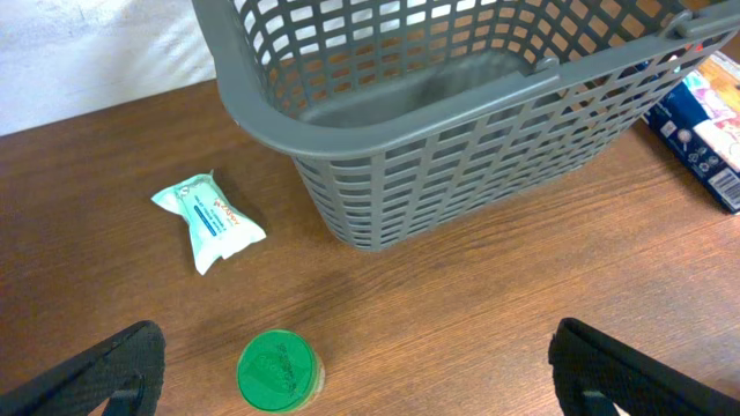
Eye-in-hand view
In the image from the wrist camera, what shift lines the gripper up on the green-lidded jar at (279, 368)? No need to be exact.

Left by 77 mm, down by 189 mm

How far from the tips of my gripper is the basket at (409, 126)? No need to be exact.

Approximately 124 mm

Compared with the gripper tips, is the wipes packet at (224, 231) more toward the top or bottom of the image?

Top

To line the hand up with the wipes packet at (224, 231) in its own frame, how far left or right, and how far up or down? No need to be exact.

Left by 171 mm, down by 146 mm

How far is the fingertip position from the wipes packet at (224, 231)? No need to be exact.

Approximately 385 mm

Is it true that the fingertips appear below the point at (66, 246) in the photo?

Yes

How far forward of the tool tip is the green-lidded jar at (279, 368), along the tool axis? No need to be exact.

Approximately 154 mm

